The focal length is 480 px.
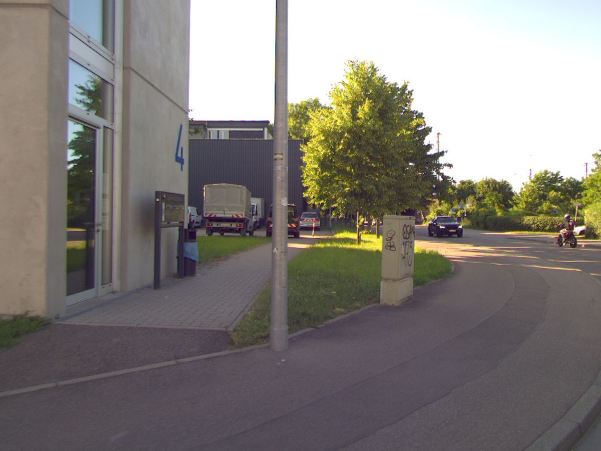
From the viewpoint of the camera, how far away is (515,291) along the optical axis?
8.88 meters

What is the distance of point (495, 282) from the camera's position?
33.2 ft

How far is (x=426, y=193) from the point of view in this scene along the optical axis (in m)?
22.8

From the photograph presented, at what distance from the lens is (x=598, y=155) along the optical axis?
77.7 metres

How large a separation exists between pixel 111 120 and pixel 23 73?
6.95 feet

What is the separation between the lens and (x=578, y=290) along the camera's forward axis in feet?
30.2

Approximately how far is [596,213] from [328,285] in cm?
3062

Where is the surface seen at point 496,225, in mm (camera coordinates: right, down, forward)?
(22327, 13, 53554)

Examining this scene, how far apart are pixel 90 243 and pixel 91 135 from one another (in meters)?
2.30

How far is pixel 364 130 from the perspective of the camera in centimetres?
1788

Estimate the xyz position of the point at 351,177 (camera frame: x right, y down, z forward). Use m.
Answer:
(2.05, -1.82, 18.86)

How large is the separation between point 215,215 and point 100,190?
16.8 meters

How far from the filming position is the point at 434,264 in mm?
11654

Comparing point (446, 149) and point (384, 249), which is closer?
point (384, 249)

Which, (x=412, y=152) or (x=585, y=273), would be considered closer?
(x=585, y=273)

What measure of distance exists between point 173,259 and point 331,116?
470 inches

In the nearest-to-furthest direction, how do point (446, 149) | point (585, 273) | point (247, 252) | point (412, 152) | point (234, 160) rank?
point (585, 273) → point (247, 252) → point (412, 152) → point (446, 149) → point (234, 160)

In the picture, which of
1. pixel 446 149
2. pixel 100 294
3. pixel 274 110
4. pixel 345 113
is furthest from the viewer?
pixel 446 149

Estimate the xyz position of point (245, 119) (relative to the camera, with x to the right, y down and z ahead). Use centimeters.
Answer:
(-832, -1551, 7269)

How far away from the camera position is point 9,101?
545cm

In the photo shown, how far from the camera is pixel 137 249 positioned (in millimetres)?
8106

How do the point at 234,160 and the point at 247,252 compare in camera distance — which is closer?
the point at 247,252

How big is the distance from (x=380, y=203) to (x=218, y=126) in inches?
2295
